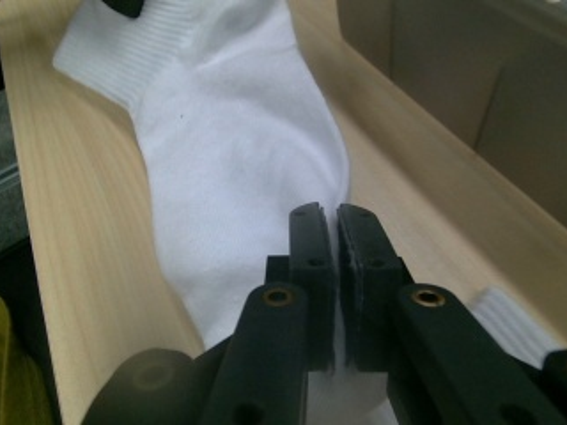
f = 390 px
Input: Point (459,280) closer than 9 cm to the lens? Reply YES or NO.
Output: NO.
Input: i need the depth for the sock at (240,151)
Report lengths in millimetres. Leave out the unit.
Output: 135
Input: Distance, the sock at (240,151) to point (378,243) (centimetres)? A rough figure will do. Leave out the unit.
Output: 7
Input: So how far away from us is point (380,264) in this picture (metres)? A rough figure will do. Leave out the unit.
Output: 0.07
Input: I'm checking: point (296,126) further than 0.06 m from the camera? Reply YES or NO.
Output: YES.
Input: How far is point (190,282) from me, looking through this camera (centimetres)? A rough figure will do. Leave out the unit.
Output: 11
